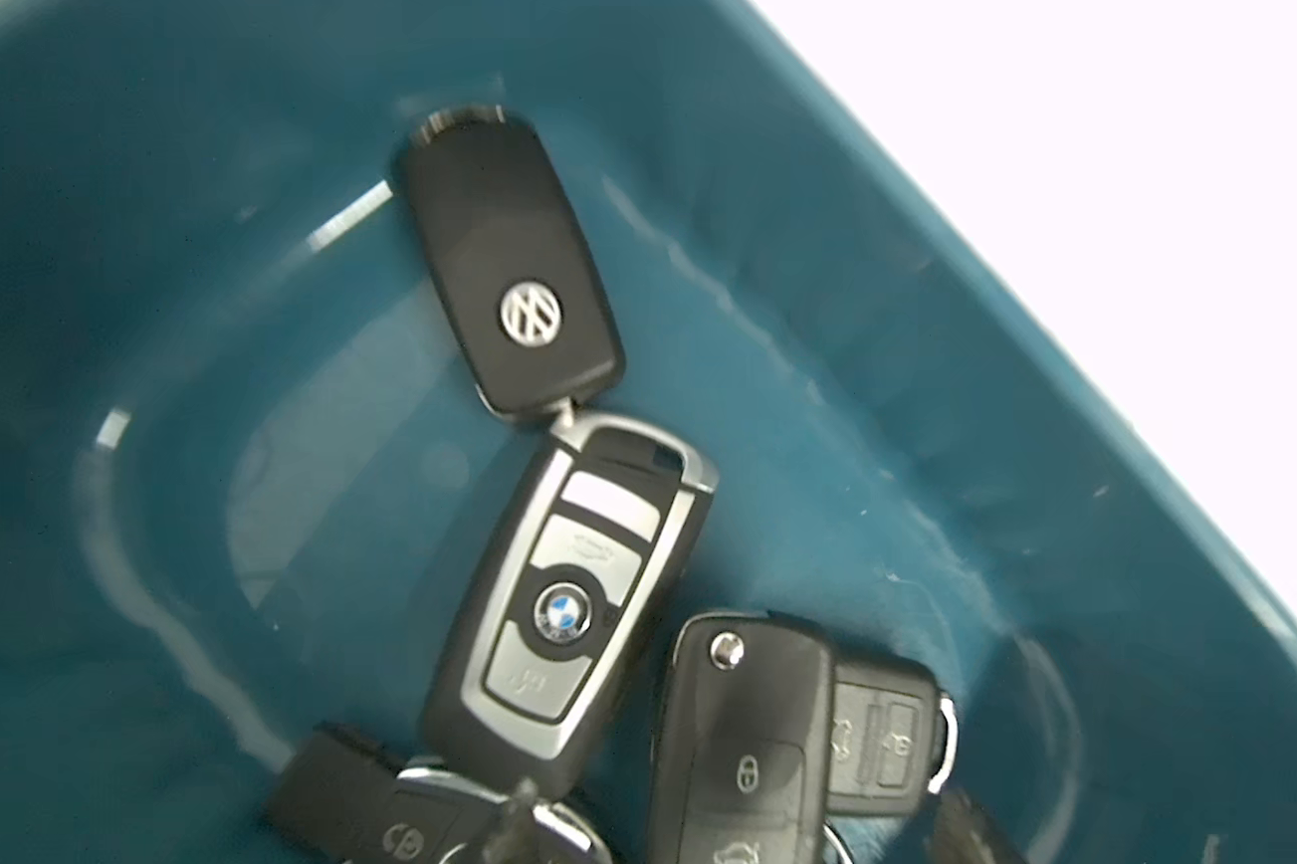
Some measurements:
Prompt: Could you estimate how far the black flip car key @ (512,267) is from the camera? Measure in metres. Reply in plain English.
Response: The black flip car key @ (512,267) has a depth from the camera of 0.140 metres.

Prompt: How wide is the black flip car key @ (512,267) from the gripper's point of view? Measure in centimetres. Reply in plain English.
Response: In reality, the black flip car key @ (512,267) is 3.2 centimetres wide.

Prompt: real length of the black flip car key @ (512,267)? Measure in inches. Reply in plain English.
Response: Taking its longest dimension, the black flip car key @ (512,267) measures about 2.5 inches.

